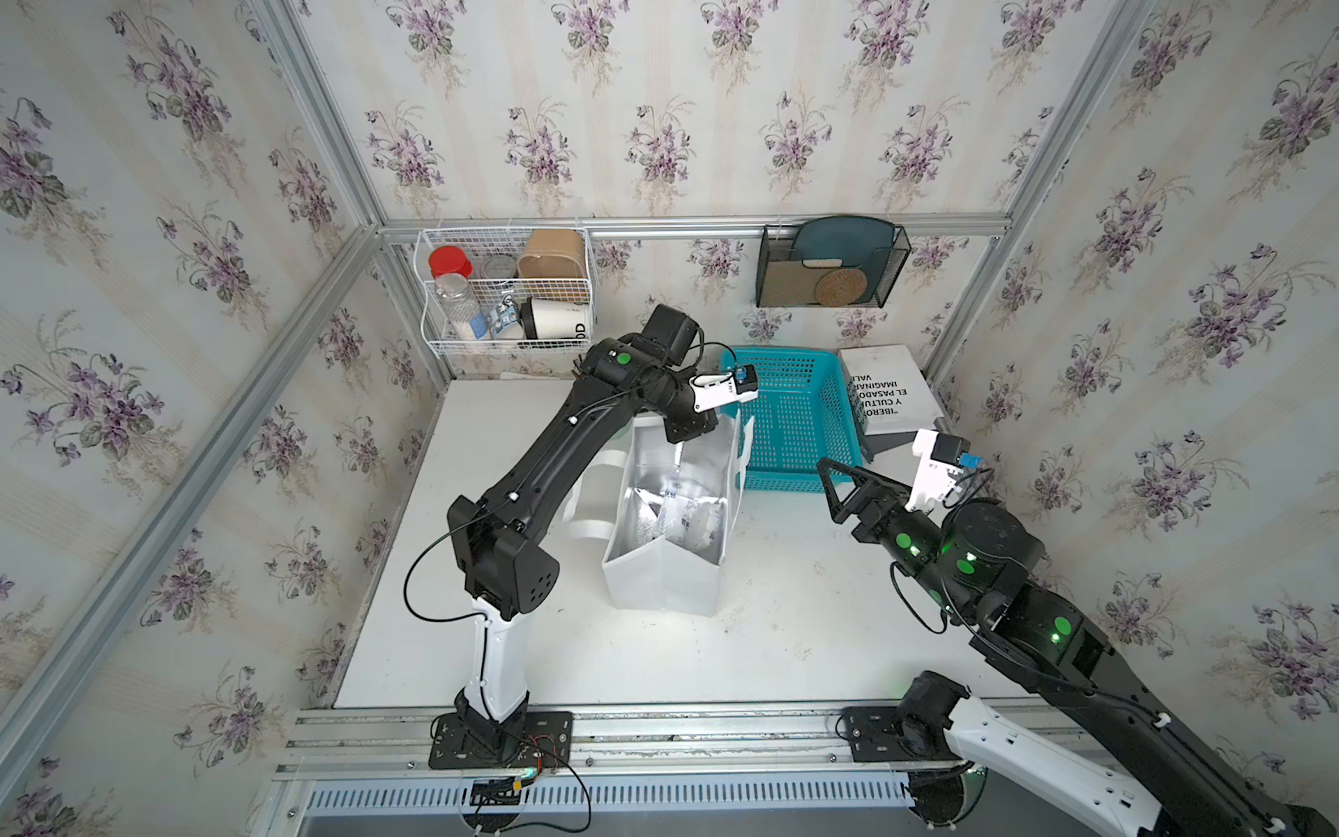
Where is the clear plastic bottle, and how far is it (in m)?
(459, 309), 0.933 m
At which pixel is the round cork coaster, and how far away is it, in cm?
(834, 287), 99.3 cm
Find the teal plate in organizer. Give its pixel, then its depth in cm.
(849, 243), 94.5 cm
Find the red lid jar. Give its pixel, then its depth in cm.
(445, 259), 94.0 cm
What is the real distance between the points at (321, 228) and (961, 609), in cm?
104.7
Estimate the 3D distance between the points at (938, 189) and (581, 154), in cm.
65.3
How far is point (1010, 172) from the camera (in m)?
0.918
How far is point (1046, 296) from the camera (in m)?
0.925
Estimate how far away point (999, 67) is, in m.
0.800
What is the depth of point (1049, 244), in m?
0.918
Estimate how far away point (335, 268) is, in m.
0.848
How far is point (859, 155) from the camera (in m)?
0.903
